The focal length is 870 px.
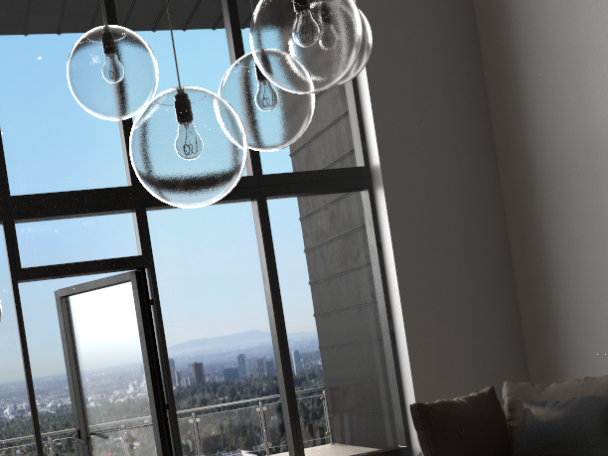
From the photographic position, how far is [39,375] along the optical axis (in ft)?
71.1

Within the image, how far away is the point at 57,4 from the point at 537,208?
355 cm

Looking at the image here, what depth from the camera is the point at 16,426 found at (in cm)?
535

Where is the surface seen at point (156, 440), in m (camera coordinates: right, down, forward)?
(-0.98, 1.41, 5.64)

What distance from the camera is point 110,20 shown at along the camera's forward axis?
235 inches

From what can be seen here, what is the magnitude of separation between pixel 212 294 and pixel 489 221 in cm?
213

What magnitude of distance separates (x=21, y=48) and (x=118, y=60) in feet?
12.8

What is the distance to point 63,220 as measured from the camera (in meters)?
5.71

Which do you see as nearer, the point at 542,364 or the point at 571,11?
the point at 571,11

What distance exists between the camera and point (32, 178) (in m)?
5.69

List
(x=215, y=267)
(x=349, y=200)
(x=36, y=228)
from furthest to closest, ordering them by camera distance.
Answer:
1. (x=349, y=200)
2. (x=215, y=267)
3. (x=36, y=228)

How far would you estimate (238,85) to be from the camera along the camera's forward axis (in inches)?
82.4

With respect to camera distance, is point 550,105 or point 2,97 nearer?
point 2,97

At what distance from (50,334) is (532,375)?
17.6 meters

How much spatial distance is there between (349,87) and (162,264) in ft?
6.31

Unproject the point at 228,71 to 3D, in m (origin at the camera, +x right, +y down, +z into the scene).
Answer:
(-0.18, -0.37, 2.14)

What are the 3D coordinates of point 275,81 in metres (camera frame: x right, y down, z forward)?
(-0.06, -0.30, 1.91)

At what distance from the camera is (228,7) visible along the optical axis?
6.30 m

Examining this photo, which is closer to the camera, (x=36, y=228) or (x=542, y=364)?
(x=36, y=228)

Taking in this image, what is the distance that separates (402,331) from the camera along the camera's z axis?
619 cm

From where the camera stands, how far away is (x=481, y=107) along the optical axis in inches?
264

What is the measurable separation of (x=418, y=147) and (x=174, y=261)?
6.39 feet

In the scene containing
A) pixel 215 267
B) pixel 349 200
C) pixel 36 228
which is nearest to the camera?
pixel 36 228
